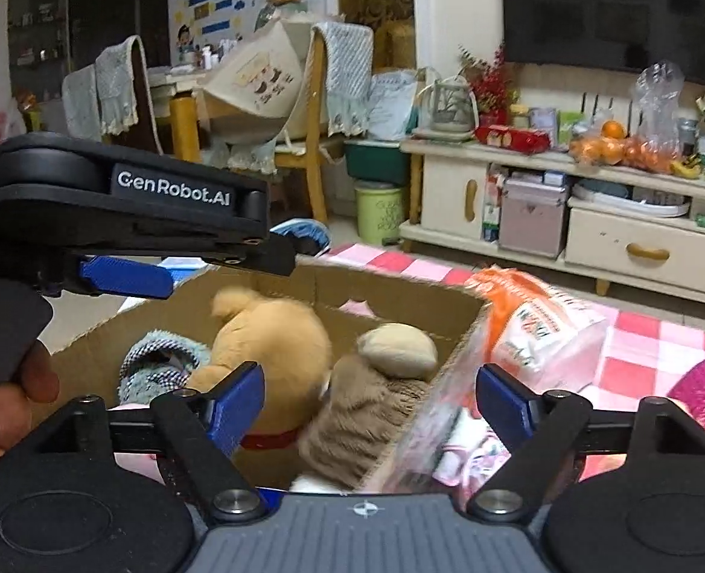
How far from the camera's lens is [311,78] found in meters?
1.487

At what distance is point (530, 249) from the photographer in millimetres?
1320

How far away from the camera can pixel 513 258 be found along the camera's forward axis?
4.490 ft

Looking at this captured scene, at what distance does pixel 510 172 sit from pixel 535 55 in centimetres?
45.3

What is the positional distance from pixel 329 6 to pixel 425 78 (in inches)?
26.07

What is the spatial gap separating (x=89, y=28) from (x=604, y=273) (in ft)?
14.470

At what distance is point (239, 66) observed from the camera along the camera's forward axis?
1.399 meters

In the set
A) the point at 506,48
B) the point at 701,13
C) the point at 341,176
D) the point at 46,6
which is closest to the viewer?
the point at 701,13

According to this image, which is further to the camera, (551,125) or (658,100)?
(551,125)

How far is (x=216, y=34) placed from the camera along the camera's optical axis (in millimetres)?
2383

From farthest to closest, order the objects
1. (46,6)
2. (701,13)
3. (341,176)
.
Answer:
(46,6) → (341,176) → (701,13)

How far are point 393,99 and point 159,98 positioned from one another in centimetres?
93.9

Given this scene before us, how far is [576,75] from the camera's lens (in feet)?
4.190

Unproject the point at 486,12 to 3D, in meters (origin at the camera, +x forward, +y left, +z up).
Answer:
(1.377, -0.490, 1.004)

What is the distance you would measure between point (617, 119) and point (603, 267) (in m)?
0.531

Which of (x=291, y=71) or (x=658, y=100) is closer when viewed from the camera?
(x=658, y=100)

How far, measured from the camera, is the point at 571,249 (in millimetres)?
1234

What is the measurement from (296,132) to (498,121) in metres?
0.750

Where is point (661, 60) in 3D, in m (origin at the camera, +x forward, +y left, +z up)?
(1.028, -0.973, 0.702)

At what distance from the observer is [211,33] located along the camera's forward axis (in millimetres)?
2407

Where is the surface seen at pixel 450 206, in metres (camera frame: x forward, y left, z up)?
(1.490, -0.334, 0.273)

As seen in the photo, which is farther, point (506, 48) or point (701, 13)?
point (506, 48)

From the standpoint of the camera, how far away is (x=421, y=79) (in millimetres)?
1610
